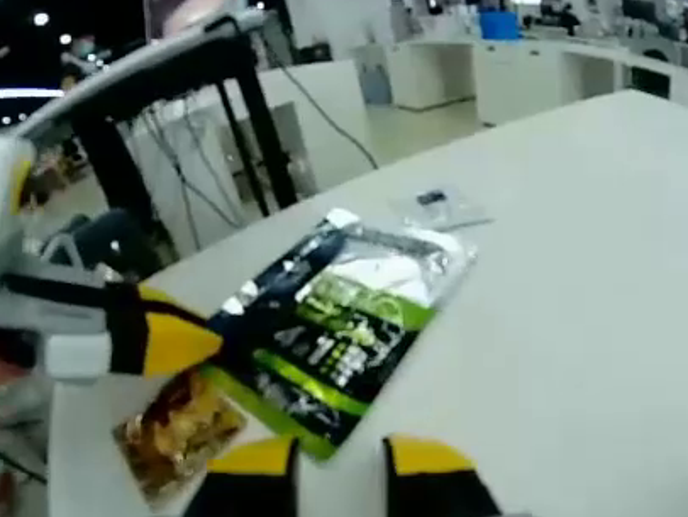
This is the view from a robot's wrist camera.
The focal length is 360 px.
**From where this photo was taken, how far away is pixel <529, 268>?**
18.9 cm

**From where this photo was taken, how far away is the white tabletop seen at <614, 266>?**
17.2 cm

**From where this photo was taken, how far away is pixel <332, 29>?**
330.3 cm

**From where this photo was taken, how far away is pixel <349, 144>?**
188.5 cm

